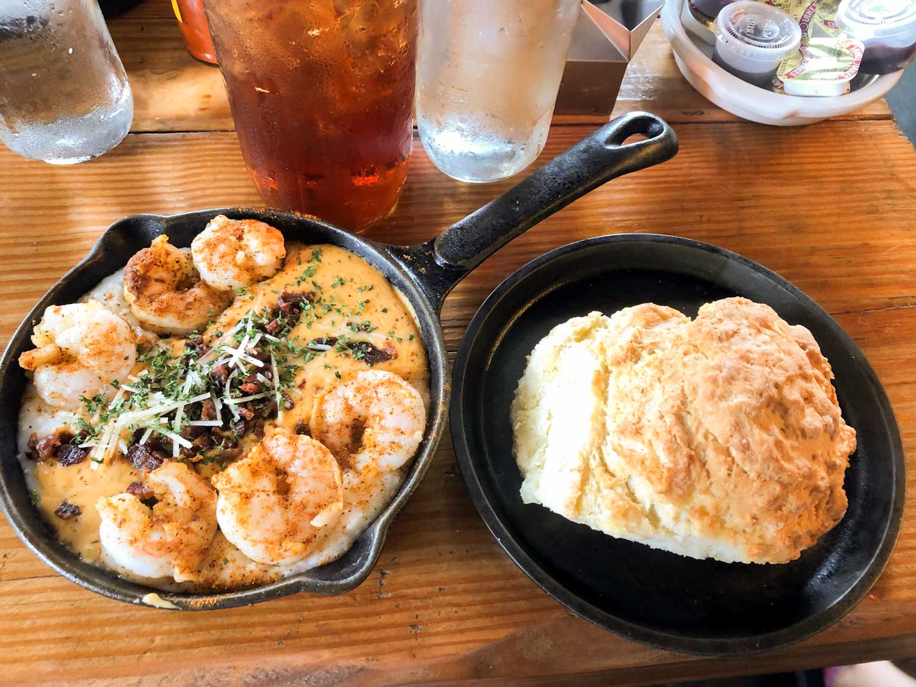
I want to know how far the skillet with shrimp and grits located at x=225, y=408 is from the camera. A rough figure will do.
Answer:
31 cm
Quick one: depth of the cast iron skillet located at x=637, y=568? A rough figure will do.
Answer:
32 cm
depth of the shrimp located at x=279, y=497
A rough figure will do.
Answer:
28 cm
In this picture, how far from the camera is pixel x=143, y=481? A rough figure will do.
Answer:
29 cm
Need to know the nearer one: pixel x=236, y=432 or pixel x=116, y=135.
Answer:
Pixel x=236, y=432
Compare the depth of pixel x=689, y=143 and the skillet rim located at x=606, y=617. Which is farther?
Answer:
Pixel x=689, y=143
